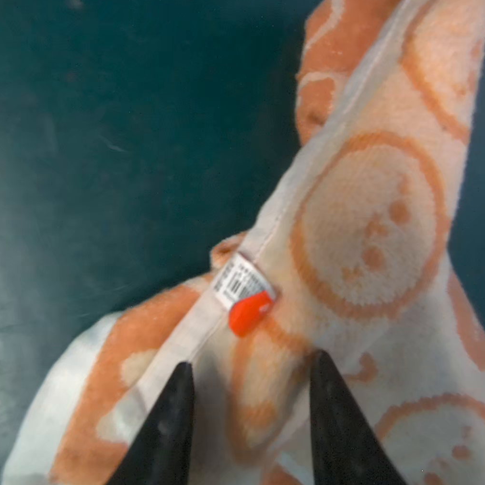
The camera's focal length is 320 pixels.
To line the gripper up with the orange towel at pixel <346, 241>, it should move 3.3 centimetres right and 3.5 centimetres up.
To point right at the white barcode label at pixel <240, 281>, the image-frame shift for the gripper is up.
The white barcode label at pixel <240, 281> lies at roughly 9.7 centimetres from the camera.
The remaining forward travel before the fingers are even with the orange towel at pixel <346, 241> is 1.7 centimetres.
